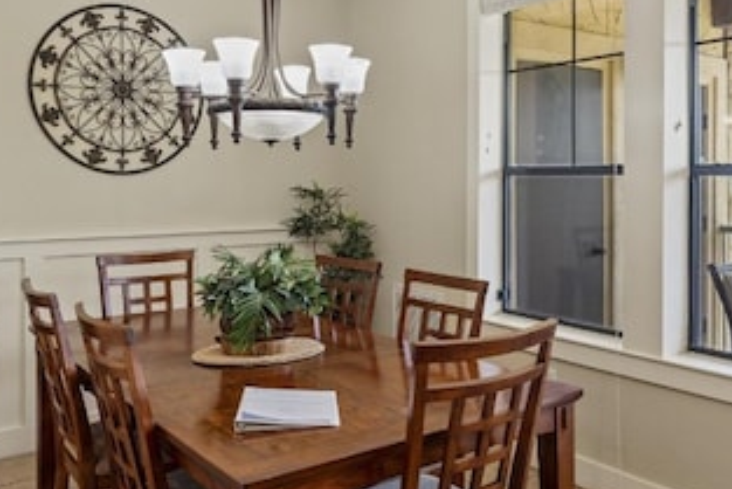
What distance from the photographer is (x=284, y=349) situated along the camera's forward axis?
2763 millimetres

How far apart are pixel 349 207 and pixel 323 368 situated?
8.11 ft

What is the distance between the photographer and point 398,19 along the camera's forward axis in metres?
4.48

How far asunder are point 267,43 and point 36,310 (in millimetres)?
1209

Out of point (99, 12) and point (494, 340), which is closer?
point (494, 340)

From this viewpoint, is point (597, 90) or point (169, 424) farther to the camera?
point (597, 90)

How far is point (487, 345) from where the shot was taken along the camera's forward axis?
5.74 feet

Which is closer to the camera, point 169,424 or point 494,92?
point 169,424

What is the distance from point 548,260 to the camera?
12.6 ft

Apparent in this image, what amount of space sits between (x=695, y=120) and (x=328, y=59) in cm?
159

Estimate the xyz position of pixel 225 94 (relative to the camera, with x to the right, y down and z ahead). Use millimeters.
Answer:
(-473, -514, 2605)

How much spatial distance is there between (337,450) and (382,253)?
2942mm

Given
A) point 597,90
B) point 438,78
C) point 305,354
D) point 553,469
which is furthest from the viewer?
point 438,78

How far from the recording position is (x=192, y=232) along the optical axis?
447cm

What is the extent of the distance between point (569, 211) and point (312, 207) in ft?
5.77

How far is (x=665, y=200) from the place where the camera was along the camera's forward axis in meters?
3.03

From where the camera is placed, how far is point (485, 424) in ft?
5.99

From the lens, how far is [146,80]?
4228 mm

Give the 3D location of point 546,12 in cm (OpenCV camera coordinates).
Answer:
(91, -117, 372)

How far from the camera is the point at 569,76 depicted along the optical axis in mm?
3626

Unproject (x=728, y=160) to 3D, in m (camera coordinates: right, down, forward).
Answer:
(1.47, -0.34, 3.00)

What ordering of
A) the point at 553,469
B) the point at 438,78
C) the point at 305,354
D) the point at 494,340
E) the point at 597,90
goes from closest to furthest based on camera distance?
1. the point at 494,340
2. the point at 553,469
3. the point at 305,354
4. the point at 597,90
5. the point at 438,78

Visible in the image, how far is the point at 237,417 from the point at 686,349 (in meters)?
1.97
